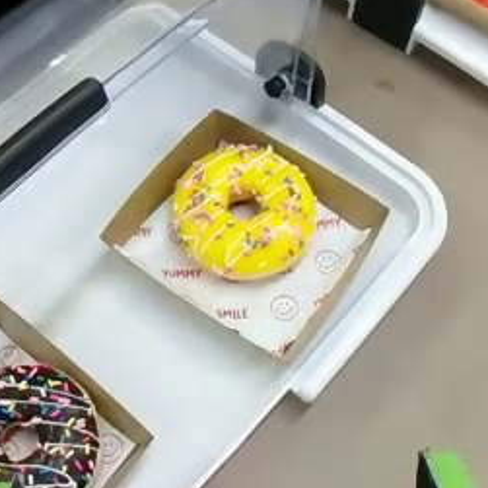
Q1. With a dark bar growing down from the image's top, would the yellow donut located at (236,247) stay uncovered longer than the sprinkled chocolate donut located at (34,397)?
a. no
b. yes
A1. a.

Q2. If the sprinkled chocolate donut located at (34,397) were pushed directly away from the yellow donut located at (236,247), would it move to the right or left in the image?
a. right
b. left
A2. b.

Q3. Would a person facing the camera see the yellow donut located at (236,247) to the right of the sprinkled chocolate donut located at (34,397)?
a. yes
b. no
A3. b.

